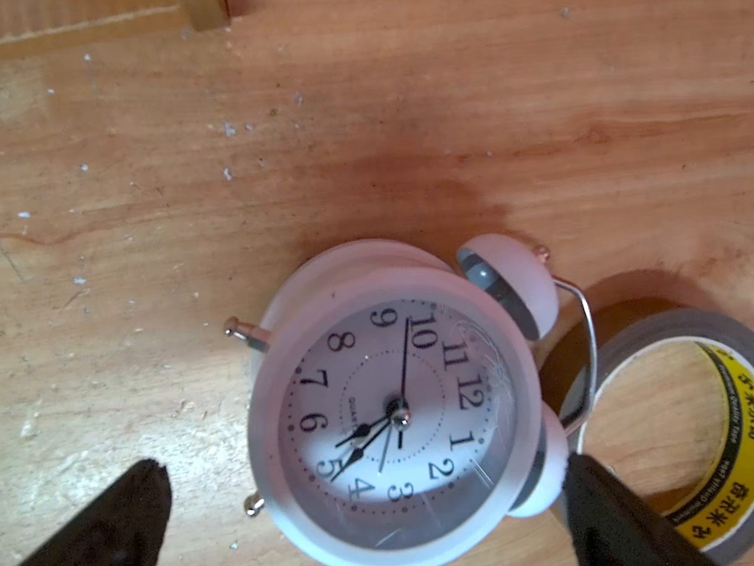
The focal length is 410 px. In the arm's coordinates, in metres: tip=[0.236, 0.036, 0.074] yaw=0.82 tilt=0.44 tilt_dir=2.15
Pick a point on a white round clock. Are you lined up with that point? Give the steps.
White round clock: pixel (406, 435)
Where the gripper would land: (358, 439)
Offset right in the image ≈ 0.013 m
Offset up in the image ≈ 0.000 m
Image right, in the arm's axes = (cos(yaw), sin(yaw)) = (cos(0.82), sin(0.82)) = (0.682, 0.731)
Image up, in the arm's axes = (-sin(yaw), cos(yaw)) = (-0.731, 0.682)
Move = offset right × image right + offset up × image up = 0.013 × (0.682, 0.731) + 0.000 × (-0.731, 0.682) = (0.009, 0.010) m
Goal = tip + move = (0.236, 0.036) + (0.009, 0.010) = (0.245, 0.046) m
Distance to move = √(0.009² + 0.010²) = 0.013 m
Lined up (within 0.02 m)? 0.013 < 0.02, so yes
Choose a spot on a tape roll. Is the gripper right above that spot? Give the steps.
Tape roll: pixel (722, 514)
Where the gripper would land: (358, 439)
Offset right in the image ≈ 0.153 m
Offset up in the image ≈ -0.053 m
Image right, in the arm's axes = (cos(yaw), sin(yaw)) = (cos(0.82), sin(0.82)) = (0.682, 0.731)
Image up, in the arm's axes = (-sin(yaw), cos(yaw)) = (-0.731, 0.682)
Move = offset right × image right + offset up × image up = 0.153 × (0.682, 0.731) + (-0.053) × (-0.731, 0.682) = (0.143, 0.076) m
Goal = tip + move = (0.236, 0.036) + (0.143, 0.076) = (0.379, 0.112) m
Distance to move = √(0.143² + 0.076²) = 0.162 m
Lined up (within 0.02 m)? 0.162 ≥ 0.02, so no
